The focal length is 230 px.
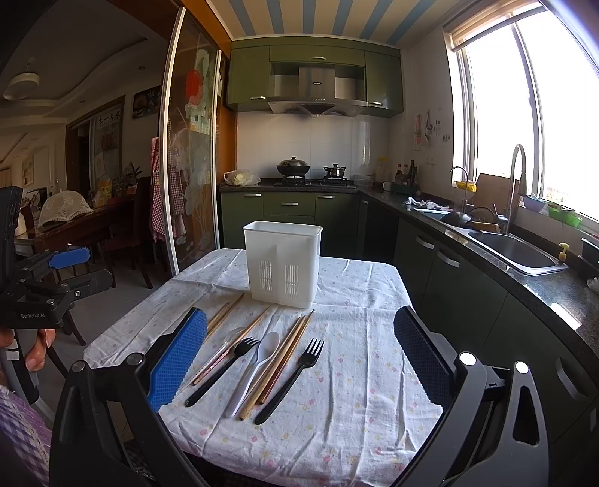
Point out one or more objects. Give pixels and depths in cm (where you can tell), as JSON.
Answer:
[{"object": "white two-compartment utensil holder", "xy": [282, 262], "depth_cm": 42.9}, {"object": "white spoon", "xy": [254, 371], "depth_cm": 29.1}, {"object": "sink", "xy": [513, 247]}, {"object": "floral white cloth", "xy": [359, 367], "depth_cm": 30.8}]

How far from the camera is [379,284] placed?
549 millimetres

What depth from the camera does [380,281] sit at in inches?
22.22

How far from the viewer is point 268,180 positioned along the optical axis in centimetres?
240.3

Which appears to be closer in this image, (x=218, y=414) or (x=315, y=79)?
(x=218, y=414)

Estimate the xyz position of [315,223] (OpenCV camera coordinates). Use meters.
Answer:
(0.159, -0.221, 2.108)

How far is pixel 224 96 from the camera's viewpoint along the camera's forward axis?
1866 mm

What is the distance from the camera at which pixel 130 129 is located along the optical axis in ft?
7.34

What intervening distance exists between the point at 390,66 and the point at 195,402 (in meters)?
2.73

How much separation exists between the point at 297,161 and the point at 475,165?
1.59 m

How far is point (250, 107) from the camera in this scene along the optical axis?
2.04 meters

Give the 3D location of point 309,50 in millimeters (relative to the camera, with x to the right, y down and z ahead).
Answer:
(115, -1939, 1647)

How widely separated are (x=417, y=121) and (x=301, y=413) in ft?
7.59

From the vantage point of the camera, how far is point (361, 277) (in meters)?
0.59

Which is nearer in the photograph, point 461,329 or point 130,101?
point 461,329

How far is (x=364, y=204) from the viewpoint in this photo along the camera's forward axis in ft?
5.97

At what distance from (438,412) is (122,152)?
3750 millimetres

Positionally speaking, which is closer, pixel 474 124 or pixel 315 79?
pixel 474 124
